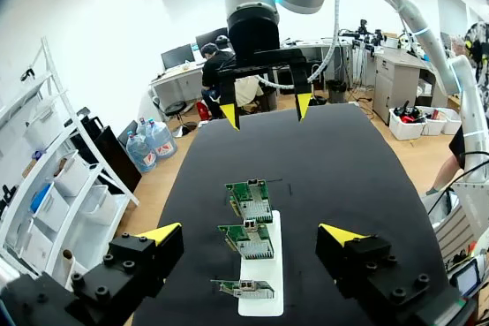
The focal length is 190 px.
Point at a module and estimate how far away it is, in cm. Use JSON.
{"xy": [249, 196], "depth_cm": 30.5}
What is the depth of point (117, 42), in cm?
170.4
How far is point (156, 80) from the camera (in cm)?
242.5
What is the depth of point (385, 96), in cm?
153.5
